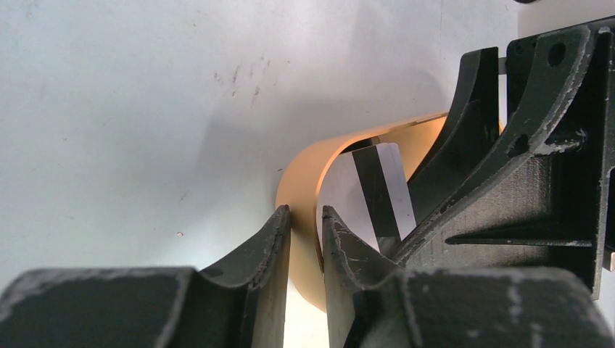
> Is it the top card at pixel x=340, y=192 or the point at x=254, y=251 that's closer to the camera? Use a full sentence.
Comparing how far the top card at pixel x=340, y=192 and the point at x=254, y=251 are from the camera, the nearer is the point at x=254, y=251.
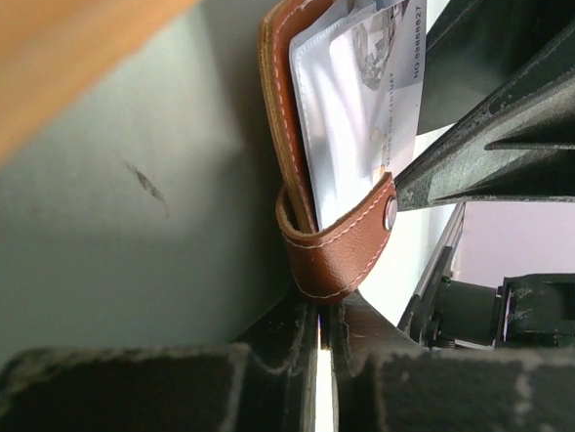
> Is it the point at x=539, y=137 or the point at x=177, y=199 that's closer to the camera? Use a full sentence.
Comparing how far the point at x=539, y=137 and the point at x=177, y=199 are from the camera, the nearer is the point at x=177, y=199.
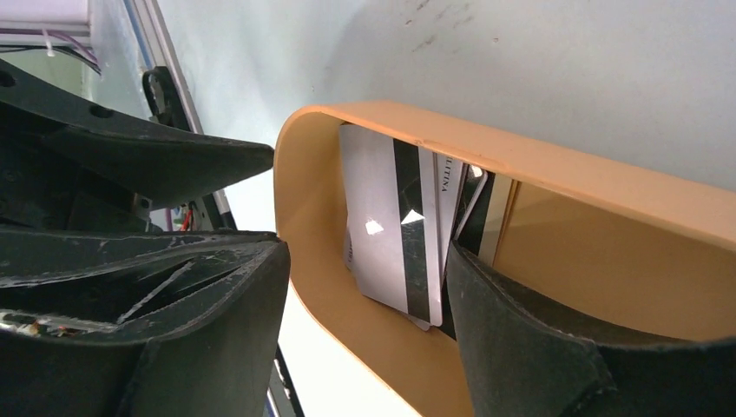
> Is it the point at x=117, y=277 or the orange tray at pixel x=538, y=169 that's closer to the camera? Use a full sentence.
Comparing how far the point at x=117, y=277 and the orange tray at pixel x=538, y=169 are from the camera, the nearer is the orange tray at pixel x=538, y=169.
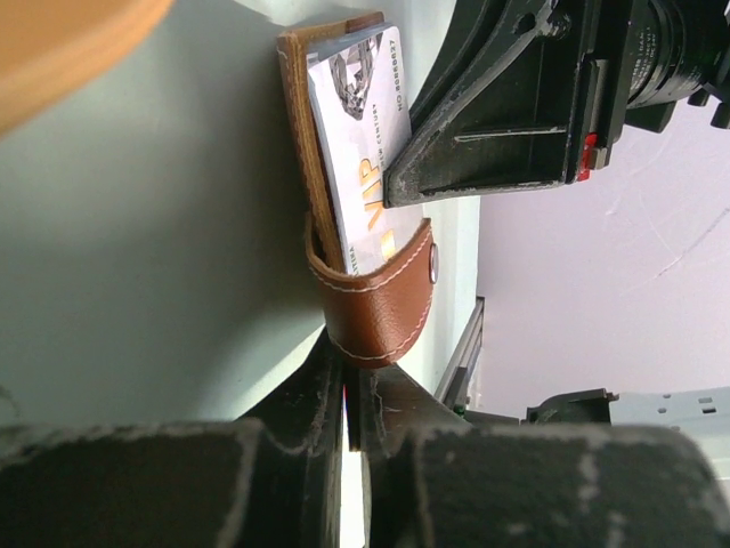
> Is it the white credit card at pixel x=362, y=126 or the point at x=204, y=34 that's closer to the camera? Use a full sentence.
Comparing how far the white credit card at pixel x=362, y=126 and the point at x=204, y=34 are from the camera, the nearer is the point at x=204, y=34.
